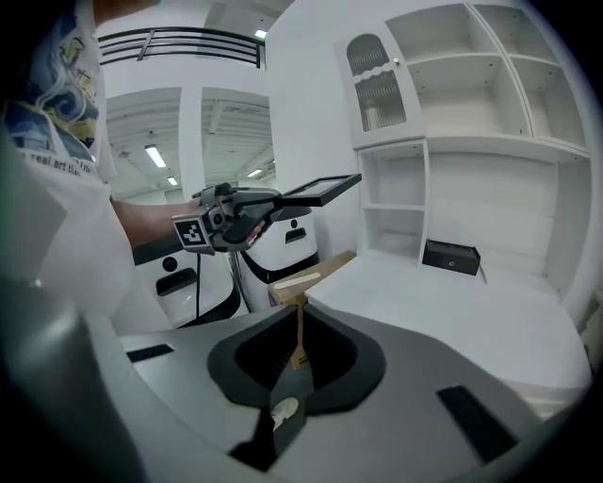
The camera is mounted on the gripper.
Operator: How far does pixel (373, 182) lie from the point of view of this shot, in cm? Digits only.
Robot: 64.6
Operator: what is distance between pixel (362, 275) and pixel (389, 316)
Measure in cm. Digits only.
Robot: 21.0
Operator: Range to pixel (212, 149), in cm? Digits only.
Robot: 262.2
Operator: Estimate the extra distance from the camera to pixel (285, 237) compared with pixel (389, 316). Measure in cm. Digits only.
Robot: 50.7
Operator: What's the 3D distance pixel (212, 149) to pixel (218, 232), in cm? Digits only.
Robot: 366.9
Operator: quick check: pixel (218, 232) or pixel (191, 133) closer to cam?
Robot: pixel (218, 232)
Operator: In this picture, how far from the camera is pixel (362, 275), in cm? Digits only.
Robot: 51.0
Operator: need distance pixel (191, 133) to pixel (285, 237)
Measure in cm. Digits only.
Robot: 129.7
